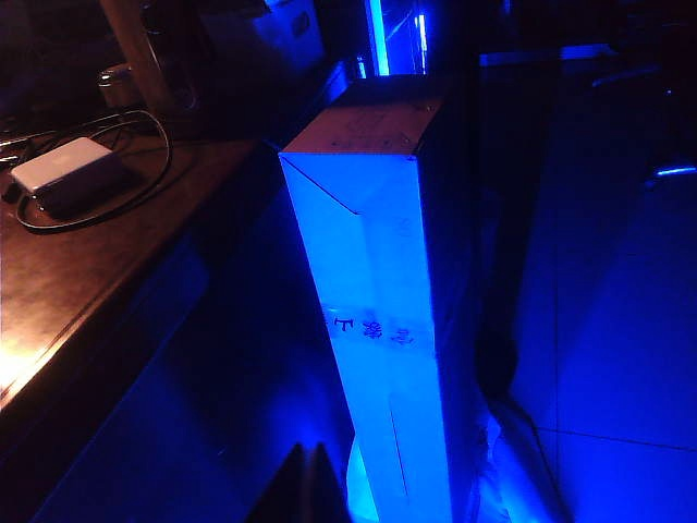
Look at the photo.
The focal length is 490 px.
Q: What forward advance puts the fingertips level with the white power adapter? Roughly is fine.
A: About 14 inches
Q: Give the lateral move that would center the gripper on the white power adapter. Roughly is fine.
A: Left by 10 inches
